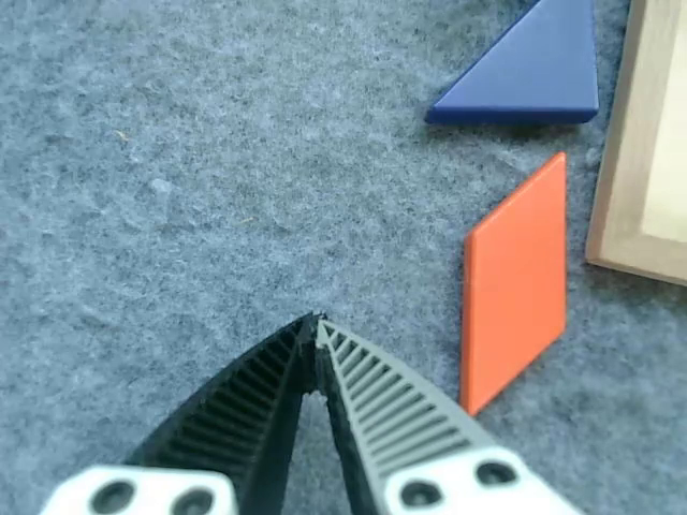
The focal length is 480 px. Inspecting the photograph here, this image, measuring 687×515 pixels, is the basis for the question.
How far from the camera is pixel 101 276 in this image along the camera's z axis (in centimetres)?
13.5

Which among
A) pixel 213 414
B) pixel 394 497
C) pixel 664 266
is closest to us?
pixel 394 497

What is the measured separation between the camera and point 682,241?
0.134m

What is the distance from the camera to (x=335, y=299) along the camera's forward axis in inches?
5.31

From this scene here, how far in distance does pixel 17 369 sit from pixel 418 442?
0.369 feet

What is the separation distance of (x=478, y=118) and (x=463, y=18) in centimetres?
3.3

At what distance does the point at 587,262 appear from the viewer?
13.6cm

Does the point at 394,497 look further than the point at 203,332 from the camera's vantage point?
No

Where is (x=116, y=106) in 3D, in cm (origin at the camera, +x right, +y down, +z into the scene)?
(-6.5, -4.3, 13.9)

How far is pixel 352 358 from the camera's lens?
0.351 feet

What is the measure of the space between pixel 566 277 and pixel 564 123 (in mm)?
43

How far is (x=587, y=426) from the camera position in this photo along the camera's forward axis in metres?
0.132

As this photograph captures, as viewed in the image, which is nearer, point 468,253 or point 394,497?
point 394,497

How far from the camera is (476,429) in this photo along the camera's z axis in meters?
0.086

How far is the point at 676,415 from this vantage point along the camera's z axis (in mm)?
133

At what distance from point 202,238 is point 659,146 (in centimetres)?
13.0

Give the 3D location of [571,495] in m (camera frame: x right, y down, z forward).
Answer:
(0.061, 0.064, 0.131)

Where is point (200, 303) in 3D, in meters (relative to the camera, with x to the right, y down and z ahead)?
(-0.040, 0.012, 0.134)

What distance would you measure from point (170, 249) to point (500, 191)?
0.094 metres

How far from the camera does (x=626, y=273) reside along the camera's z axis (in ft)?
0.446

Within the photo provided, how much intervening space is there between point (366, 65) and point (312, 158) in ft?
0.103

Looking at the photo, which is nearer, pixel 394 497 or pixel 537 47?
pixel 394 497

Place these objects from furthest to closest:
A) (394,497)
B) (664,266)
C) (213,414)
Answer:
(664,266) > (213,414) > (394,497)
